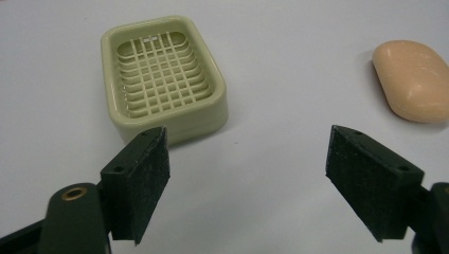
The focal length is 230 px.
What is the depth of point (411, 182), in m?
0.064
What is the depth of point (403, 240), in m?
0.124
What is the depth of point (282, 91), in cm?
20.8
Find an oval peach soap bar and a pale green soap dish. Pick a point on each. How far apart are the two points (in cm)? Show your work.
Oval peach soap bar: at (412, 69), depth ≈ 18.9 cm
Pale green soap dish: at (165, 85), depth ≈ 18.9 cm
Gap across the image ≈ 20.4 cm
Depth gap = 18.9 − 18.9 = 0.0 cm
Distance = √(gap across the image² + depth gap²) = √(20.4² + 0.0²) = 20.4 cm
